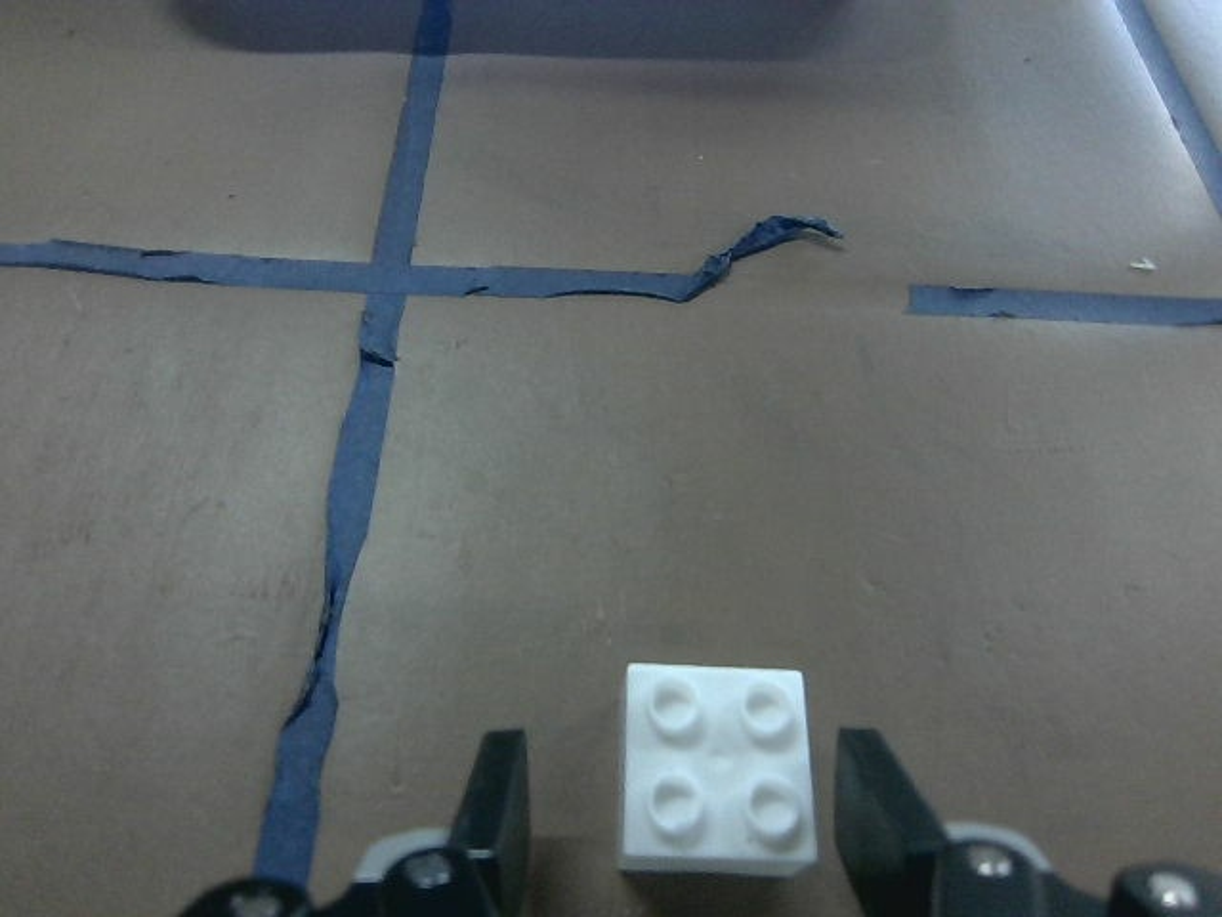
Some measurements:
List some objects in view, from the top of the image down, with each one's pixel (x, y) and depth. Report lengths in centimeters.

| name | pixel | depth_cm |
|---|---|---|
| blue tape strip | [388, 274] | 22.8 |
| blue tape strip | [923, 300] | 23.4 |
| white toy brick | [716, 770] | 15.0 |
| blue tape strip | [293, 809] | 16.1 |

